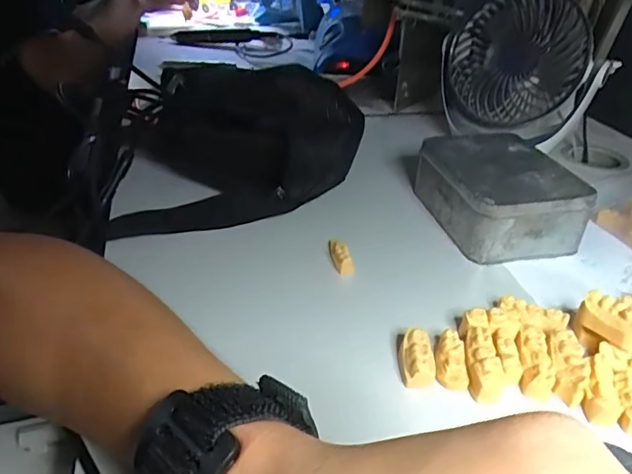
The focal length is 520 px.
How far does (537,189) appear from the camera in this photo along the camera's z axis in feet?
1.24

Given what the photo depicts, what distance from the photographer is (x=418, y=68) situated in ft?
2.14

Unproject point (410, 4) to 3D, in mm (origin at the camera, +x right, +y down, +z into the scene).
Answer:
(104, -256, 572)

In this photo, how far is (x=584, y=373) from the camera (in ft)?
0.93

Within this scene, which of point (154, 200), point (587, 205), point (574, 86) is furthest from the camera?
point (574, 86)

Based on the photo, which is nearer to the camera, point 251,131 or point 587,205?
point 587,205

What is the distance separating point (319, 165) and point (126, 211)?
0.535 feet

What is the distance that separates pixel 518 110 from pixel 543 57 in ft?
0.20

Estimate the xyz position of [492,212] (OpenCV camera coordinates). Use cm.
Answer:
(12.3, -1.7, 36.3)

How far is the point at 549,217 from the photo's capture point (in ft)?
1.22

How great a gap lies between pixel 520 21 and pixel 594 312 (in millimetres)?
317

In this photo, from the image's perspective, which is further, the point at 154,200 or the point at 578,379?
the point at 154,200

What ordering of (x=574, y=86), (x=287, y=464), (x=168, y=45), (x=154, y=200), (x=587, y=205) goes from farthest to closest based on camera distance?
(x=168, y=45)
(x=574, y=86)
(x=154, y=200)
(x=587, y=205)
(x=287, y=464)

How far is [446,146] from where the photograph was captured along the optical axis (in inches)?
17.06

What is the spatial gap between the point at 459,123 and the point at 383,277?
0.672 ft

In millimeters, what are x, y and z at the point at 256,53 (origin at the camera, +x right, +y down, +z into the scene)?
(-99, -302, 847)

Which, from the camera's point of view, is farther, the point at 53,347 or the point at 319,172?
the point at 319,172

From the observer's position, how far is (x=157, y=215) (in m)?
0.41

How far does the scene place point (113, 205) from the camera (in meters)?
0.42

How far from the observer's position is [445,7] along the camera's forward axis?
63.9cm

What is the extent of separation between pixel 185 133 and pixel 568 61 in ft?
1.20

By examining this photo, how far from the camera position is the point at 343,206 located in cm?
44.1

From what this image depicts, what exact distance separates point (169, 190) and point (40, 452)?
0.715 feet
